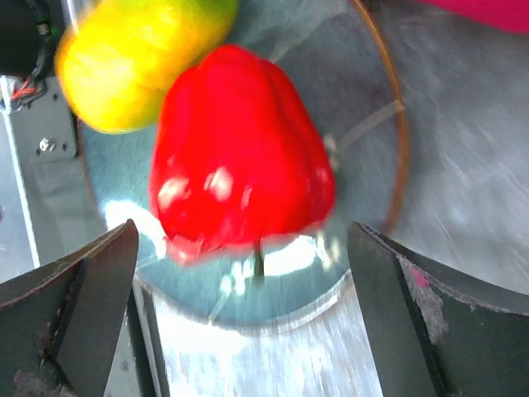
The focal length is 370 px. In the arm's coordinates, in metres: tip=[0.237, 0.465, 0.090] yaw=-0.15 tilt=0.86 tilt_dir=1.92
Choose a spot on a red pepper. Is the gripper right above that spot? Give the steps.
Red pepper: pixel (235, 156)
Going straight down, the gripper lands at: (242, 232)
Offset right in the image ≈ 0.002 m
Offset up in the image ≈ 0.031 m
Image right, in the arm's axes = (cos(yaw), sin(yaw)) = (cos(-0.15), sin(-0.15)) = (0.989, -0.149)
Image up, in the arm's axes = (-sin(yaw), cos(yaw)) = (0.149, 0.989)
Move = offset right × image right + offset up × image up = 0.002 × (0.989, -0.149) + 0.031 × (0.149, 0.989) = (0.007, 0.030) m
New position = tip + move = (0.237, 0.465) + (0.007, 0.030) = (0.244, 0.495) m
Distance to move = √(0.007² + 0.030²) = 0.031 m
Lined up (within 0.02 m)? 0.031 ≥ 0.02, so no
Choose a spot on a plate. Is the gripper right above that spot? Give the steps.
Plate: pixel (339, 42)
Going straight down, the gripper lands at: (242, 232)
Offset right in the image ≈ 0.027 m
Offset up in the image ≈ 0.078 m
Image right, in the arm's axes = (cos(yaw), sin(yaw)) = (cos(-0.15), sin(-0.15)) = (0.989, -0.149)
Image up, in the arm's axes = (-sin(yaw), cos(yaw)) = (0.149, 0.989)
Move = offset right × image right + offset up × image up = 0.027 × (0.989, -0.149) + 0.078 × (0.149, 0.989) = (0.038, 0.073) m
New position = tip + move = (0.237, 0.465) + (0.038, 0.073) = (0.275, 0.538) m
Distance to move = √(0.038² + 0.073²) = 0.082 m
Lined up (within 0.02 m)? 0.082 ≥ 0.02, so no
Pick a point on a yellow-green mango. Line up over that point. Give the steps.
Yellow-green mango: pixel (144, 42)
Going straight down, the gripper lands at: (242, 232)
Offset right in the image ≈ -0.052 m
Offset up in the image ≈ 0.080 m
Image right, in the arm's axes = (cos(yaw), sin(yaw)) = (cos(-0.15), sin(-0.15)) = (0.989, -0.149)
Image up, in the arm's axes = (-sin(yaw), cos(yaw)) = (0.149, 0.989)
Move = offset right × image right + offset up × image up = -0.052 × (0.989, -0.149) + 0.080 × (0.149, 0.989) = (-0.040, 0.087) m
New position = tip + move = (0.237, 0.465) + (-0.040, 0.087) = (0.197, 0.552) m
Distance to move = √((-0.040)² + 0.087²) = 0.096 m
Lined up before moving (within 0.02 m)? 0.096 ≥ 0.02, so no
